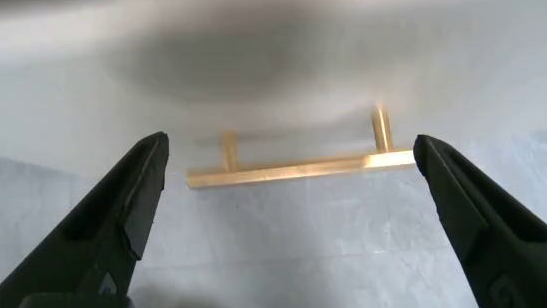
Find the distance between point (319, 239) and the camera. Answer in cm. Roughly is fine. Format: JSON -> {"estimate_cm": 63}
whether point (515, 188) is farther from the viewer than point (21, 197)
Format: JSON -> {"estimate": false}
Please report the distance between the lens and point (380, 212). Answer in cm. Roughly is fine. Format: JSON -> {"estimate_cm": 63}
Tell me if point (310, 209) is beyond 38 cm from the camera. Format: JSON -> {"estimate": true}
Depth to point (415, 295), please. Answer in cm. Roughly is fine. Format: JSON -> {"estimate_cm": 60}
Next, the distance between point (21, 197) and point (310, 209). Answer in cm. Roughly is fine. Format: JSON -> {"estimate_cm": 65}
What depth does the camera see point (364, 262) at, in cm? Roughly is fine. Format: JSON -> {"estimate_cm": 62}
